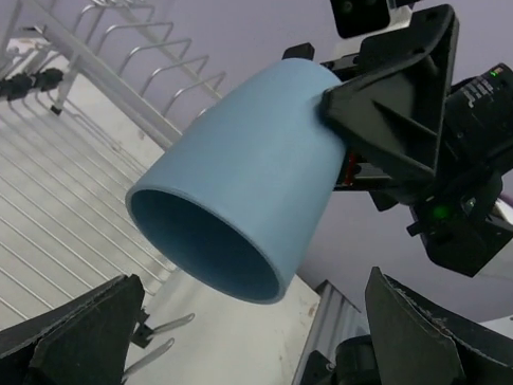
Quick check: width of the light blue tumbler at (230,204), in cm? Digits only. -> 8.5
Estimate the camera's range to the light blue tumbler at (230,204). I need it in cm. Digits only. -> 13.9
